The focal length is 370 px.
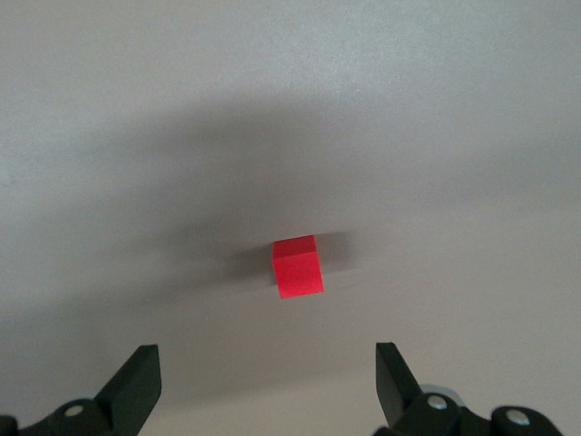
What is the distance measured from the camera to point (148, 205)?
0.982 ft

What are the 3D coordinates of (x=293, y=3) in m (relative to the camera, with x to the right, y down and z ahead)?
(0.002, -0.149, 0.252)

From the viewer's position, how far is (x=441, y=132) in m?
0.28

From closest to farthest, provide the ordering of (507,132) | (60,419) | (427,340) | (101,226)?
(60,419), (507,132), (101,226), (427,340)

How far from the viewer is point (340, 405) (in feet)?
1.19

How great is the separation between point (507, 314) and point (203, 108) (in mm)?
318

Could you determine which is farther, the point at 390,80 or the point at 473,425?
the point at 390,80

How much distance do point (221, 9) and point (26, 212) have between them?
226mm

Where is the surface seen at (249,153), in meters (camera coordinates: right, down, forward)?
(-0.032, -0.050, 0.286)

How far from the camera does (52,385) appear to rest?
0.36 m

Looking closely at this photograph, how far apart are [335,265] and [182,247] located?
0.432 feet

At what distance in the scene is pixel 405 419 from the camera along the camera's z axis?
0.324ft

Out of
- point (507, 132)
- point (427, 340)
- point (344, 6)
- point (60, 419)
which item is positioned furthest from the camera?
point (427, 340)

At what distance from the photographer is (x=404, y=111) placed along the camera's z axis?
27.5 cm

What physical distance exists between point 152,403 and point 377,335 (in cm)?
24.0

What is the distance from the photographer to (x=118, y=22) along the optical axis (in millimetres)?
256

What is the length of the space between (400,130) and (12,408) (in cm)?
45.1

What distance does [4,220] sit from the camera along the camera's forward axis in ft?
1.00

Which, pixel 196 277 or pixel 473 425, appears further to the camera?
pixel 196 277

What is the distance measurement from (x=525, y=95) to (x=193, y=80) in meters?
0.25

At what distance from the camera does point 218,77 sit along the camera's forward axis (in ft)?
0.88

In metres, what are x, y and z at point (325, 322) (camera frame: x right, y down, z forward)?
(0.032, 0.095, 0.334)

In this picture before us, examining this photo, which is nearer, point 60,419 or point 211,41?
point 60,419
